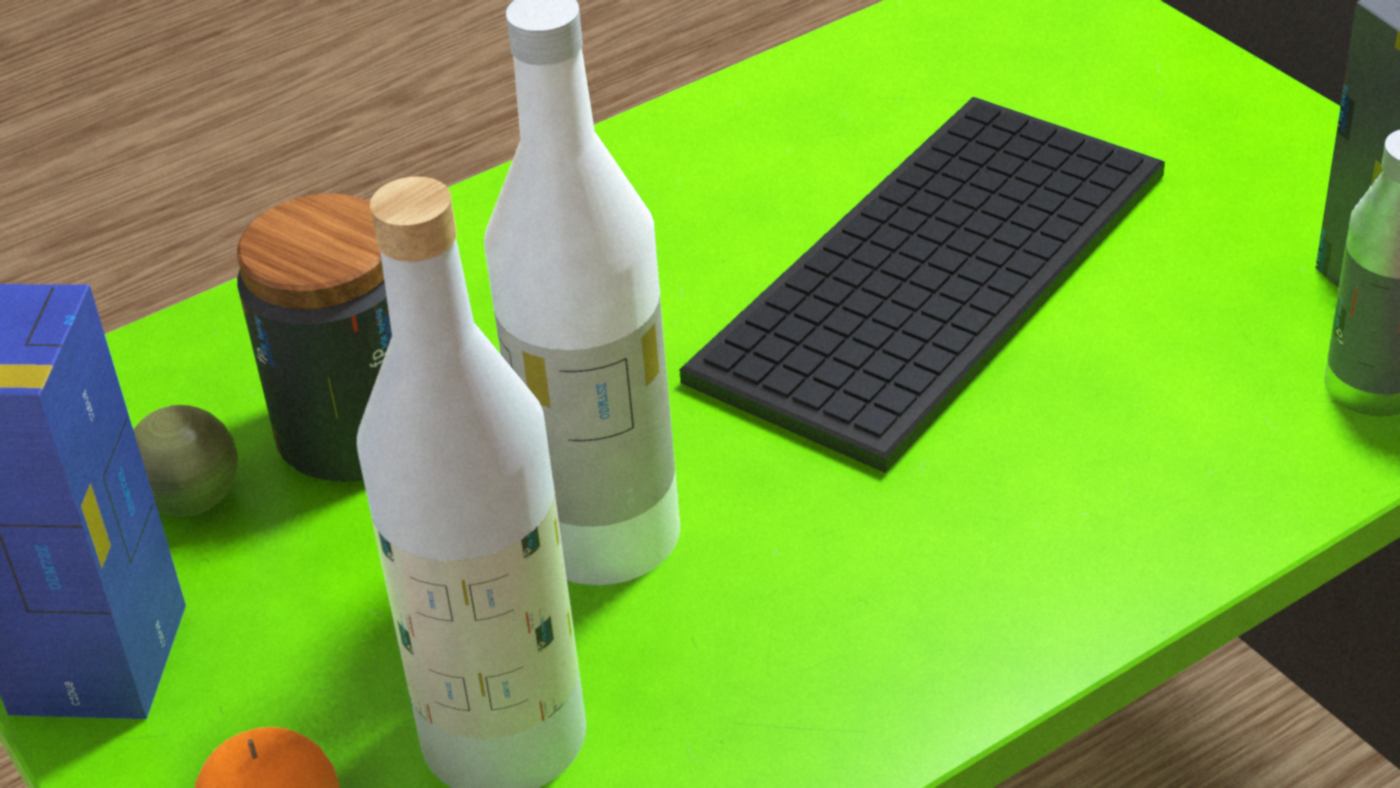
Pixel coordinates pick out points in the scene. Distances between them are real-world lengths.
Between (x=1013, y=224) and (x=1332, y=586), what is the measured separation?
0.64m

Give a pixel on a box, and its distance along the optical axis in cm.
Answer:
[75, 521], 96.6 cm

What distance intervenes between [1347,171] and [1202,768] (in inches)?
29.56

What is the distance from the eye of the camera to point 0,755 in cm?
189.6

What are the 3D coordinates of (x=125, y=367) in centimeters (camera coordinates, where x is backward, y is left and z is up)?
(-124.6, 31.7, 1.5)

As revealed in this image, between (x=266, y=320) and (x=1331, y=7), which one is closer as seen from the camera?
(x=266, y=320)

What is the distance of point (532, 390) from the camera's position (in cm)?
102.5

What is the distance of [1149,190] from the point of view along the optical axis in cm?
131.0

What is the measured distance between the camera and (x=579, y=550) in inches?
42.74

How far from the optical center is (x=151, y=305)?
2.35 metres

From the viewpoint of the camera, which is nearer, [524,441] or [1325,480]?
[524,441]

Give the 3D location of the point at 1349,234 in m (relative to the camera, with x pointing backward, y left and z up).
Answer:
(-1.114, -0.321, 0.079)

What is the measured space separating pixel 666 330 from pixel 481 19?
156.5 centimetres

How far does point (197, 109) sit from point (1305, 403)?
173.7cm

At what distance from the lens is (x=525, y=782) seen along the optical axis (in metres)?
1.00

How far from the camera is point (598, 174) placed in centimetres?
97.0

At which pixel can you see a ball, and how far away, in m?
[186, 458], 1.116 m

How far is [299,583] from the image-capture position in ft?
3.65
